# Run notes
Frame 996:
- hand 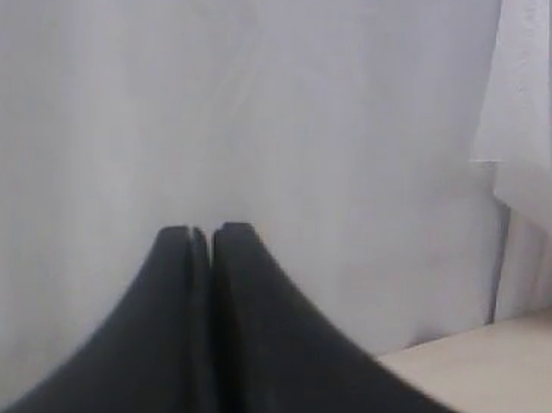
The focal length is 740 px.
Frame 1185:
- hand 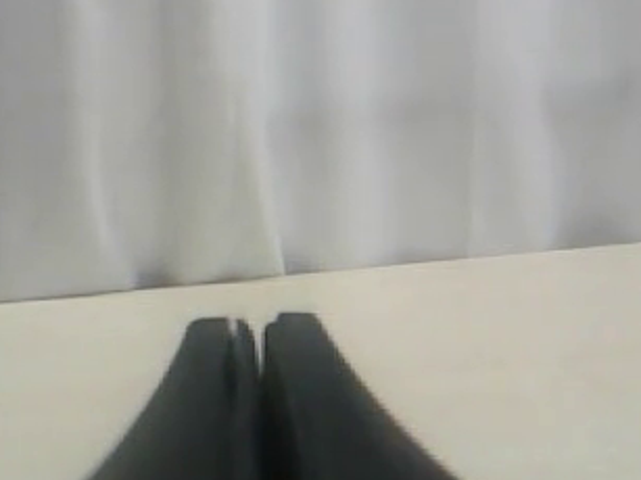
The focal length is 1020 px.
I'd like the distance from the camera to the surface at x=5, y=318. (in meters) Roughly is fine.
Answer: 0.68 meters, roughly.
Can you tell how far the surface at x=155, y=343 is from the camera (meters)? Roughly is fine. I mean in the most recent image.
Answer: It's 0.64 meters away.
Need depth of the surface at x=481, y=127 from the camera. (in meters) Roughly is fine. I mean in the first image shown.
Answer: I'd say 1.07 meters.
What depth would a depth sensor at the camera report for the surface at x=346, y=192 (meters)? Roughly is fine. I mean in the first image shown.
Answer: The depth is 0.93 meters.
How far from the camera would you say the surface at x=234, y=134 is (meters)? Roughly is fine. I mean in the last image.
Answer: 0.66 meters from the camera.
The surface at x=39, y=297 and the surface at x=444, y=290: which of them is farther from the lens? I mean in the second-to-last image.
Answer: The surface at x=444, y=290 is further.
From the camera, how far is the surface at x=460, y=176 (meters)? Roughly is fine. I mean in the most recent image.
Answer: Depth: 0.71 meters.
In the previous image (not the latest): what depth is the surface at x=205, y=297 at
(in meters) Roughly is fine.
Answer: Approximately 0.10 meters.
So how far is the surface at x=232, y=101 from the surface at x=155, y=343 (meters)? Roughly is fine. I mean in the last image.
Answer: 0.16 meters
